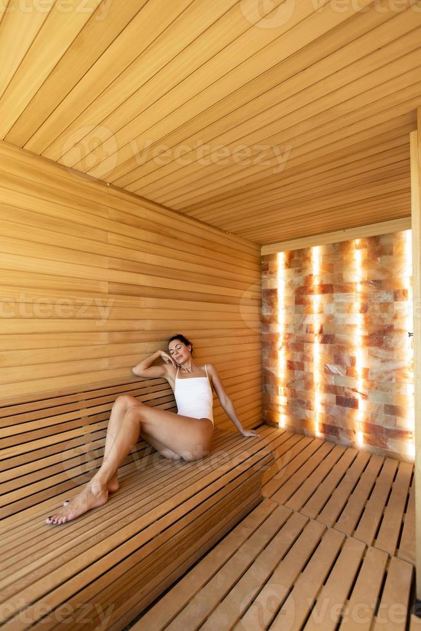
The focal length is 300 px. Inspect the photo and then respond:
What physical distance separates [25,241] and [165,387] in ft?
4.77

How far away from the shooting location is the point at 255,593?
148 cm

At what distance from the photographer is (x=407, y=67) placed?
1.22 metres

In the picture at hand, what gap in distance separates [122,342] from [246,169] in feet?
5.01

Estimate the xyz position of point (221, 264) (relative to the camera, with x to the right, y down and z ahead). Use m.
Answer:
(0.12, -0.56, 3.32)

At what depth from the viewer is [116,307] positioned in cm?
229

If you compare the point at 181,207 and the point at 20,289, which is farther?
the point at 181,207

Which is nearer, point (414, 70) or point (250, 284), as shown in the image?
point (414, 70)

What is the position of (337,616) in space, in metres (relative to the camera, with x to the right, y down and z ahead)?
(0.57, 1.36, 1.37)

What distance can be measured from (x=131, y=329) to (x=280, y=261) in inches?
87.2

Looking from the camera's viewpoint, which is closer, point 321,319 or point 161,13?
point 161,13

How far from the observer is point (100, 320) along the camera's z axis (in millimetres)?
2195

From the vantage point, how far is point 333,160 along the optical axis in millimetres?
1926

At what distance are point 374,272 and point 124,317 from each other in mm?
2510

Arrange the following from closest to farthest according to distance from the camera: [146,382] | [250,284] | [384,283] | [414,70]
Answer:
[414,70]
[146,382]
[384,283]
[250,284]

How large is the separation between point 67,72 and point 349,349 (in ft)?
10.5

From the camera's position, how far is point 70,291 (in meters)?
2.04

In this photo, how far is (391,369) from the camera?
3018 mm

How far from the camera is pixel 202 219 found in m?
3.03

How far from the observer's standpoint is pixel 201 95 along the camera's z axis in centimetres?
137

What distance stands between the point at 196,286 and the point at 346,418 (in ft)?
7.04

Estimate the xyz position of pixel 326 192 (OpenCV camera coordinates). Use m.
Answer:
(0.92, -0.97, 2.40)

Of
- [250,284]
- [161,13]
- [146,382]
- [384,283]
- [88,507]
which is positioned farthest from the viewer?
[250,284]
